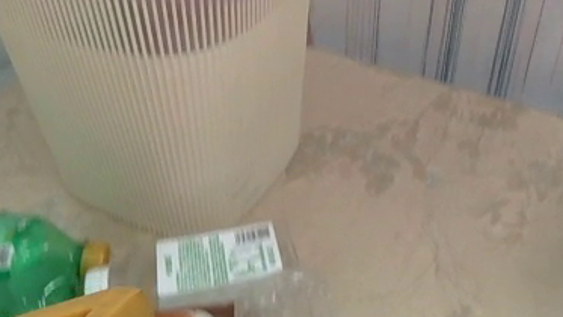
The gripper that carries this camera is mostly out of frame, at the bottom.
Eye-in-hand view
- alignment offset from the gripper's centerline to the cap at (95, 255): Left 21 cm; down 25 cm
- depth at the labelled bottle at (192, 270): 44 cm
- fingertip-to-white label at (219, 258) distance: 39 cm
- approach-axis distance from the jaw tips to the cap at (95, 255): 29 cm
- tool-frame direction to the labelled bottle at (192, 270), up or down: Down
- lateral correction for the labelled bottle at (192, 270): Left
